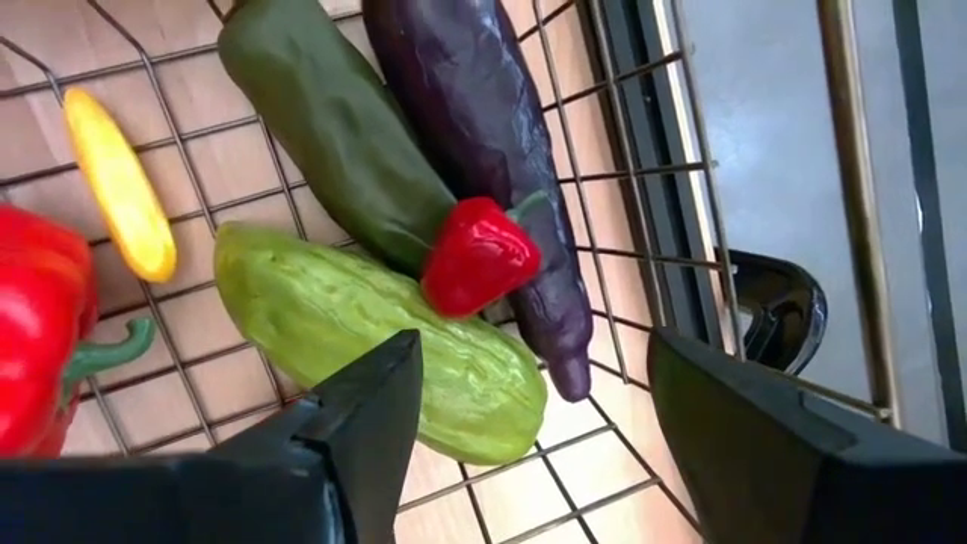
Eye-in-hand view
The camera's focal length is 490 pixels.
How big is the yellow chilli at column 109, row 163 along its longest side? around 6.6 cm
